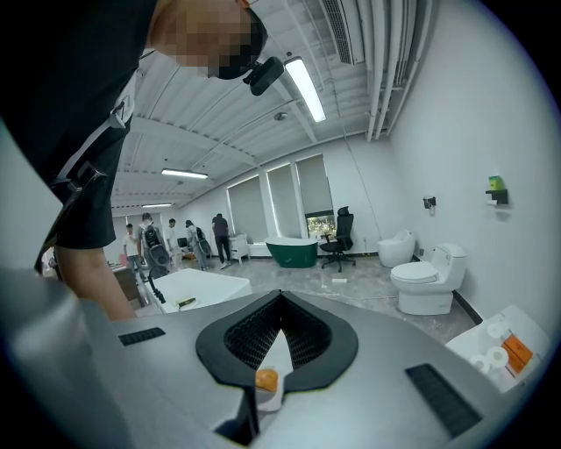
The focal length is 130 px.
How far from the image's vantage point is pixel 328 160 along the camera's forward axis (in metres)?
2.790

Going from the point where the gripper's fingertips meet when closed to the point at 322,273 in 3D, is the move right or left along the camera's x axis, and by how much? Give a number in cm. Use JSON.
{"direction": "right", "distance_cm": 73.3}

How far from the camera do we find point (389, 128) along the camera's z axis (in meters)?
1.827

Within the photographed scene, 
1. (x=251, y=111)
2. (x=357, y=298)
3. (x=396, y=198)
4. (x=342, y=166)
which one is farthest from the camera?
(x=342, y=166)

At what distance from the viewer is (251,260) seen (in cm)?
383.5

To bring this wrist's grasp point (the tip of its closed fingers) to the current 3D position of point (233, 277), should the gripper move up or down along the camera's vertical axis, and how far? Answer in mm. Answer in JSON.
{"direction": "down", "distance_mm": 510}

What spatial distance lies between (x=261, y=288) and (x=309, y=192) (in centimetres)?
239.0

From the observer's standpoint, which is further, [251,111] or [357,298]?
[251,111]

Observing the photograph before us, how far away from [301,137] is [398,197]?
8.056ft

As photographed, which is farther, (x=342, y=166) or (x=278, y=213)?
(x=278, y=213)

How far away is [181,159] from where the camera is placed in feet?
8.000

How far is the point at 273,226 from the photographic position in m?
3.677

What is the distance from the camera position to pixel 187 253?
189.72 inches

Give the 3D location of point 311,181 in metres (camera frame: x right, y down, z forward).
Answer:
(0.719, -1.095, 3.094)

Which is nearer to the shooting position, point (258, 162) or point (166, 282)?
point (166, 282)

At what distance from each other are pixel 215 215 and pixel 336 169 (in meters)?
4.332

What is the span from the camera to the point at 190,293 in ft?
5.222

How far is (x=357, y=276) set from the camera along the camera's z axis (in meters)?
1.875

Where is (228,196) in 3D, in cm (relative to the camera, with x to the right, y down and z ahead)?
(-188.0, -102.1, 439.7)

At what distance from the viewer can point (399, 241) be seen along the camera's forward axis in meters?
1.742

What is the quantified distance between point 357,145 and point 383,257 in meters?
2.392

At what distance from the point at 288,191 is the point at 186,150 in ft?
8.443

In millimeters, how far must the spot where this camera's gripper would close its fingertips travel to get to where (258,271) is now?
3001

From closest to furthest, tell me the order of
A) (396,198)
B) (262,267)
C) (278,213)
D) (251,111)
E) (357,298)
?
(357,298), (251,111), (396,198), (262,267), (278,213)

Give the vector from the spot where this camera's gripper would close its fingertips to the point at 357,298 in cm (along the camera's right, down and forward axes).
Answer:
(92.6, 83.6, 127.3)

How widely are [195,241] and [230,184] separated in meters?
2.171

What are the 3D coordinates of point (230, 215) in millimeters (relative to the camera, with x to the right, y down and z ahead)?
(-1764, -371, 4400)
